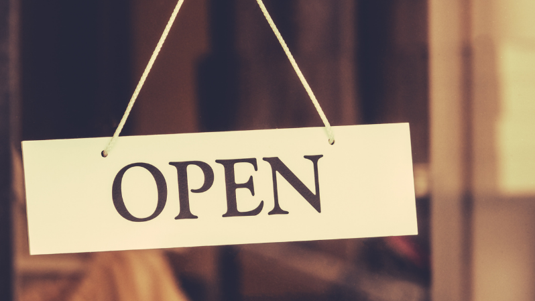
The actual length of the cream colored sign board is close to 0.295 m.
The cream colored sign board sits 0.655 m from the camera.
